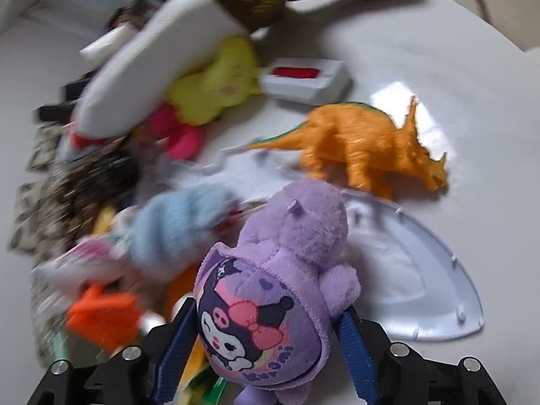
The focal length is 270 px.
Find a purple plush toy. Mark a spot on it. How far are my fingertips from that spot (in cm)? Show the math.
Where the fingertips would meet: at (268, 308), depth ≈ 12.9 cm
Purple plush toy: at (277, 307), depth ≈ 9.6 cm
Forward = object depth − fingertip depth = 9.6 − 12.9 = -3.3 cm
Right of the fingertips ≈ 0.3 cm
Down from the fingertips ≈ -1.0 cm
Distance = √(forward² + right² + down²) = √((-3.3)² + 0.3² + (-1.0)²) = 3.5 cm
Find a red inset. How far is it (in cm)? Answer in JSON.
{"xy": [296, 72], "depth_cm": 19.0}
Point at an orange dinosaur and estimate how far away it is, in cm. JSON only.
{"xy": [366, 144], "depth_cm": 12.5}
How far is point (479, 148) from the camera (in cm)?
12.6
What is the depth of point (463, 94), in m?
0.133
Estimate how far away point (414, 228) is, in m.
0.136
